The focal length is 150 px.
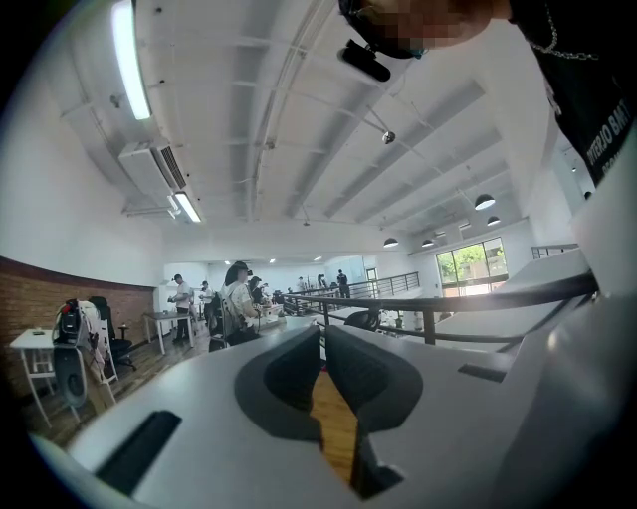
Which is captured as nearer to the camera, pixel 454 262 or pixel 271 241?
pixel 271 241

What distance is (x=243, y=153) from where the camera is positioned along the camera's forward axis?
2102mm

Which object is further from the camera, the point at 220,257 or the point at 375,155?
the point at 220,257

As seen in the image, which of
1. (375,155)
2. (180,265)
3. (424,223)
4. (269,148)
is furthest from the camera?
(424,223)

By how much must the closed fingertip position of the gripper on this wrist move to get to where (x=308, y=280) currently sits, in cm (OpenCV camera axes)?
(-46.8, 93.1, 531.6)

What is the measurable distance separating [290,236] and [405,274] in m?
5.619

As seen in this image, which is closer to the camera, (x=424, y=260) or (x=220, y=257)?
(x=220, y=257)

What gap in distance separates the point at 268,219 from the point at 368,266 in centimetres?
451.4

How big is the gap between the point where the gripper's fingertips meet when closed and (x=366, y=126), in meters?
2.994

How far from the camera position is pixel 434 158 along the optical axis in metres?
2.723

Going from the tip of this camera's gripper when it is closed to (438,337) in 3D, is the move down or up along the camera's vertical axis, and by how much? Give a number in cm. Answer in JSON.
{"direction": "down", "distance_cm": 44.6}

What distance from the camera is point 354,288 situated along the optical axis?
5.899m

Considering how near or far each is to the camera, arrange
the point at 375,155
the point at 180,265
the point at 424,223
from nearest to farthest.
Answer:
the point at 375,155 → the point at 180,265 → the point at 424,223

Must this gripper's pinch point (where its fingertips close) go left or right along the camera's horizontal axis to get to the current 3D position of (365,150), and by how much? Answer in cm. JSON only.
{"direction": "right", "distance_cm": 89.7}

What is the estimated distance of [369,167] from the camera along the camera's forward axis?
10.362ft

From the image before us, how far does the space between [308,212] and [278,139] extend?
9.500 ft

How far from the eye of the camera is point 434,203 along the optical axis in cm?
438.1

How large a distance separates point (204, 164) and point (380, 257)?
6402 mm

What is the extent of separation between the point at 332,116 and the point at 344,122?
9.53 inches

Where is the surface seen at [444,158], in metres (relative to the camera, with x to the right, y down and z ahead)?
(3.027, -2.346, 2.680)

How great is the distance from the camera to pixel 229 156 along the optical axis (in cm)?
206.9

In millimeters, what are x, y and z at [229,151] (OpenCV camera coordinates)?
(-1502, -1694, 1968)

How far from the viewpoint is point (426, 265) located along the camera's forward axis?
22.070ft

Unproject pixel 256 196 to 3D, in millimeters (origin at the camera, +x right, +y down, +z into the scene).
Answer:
(-1448, -1304, 3110)

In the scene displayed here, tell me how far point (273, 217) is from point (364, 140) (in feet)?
11.113

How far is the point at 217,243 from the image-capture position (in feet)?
12.634

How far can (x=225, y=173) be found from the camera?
7.931 feet
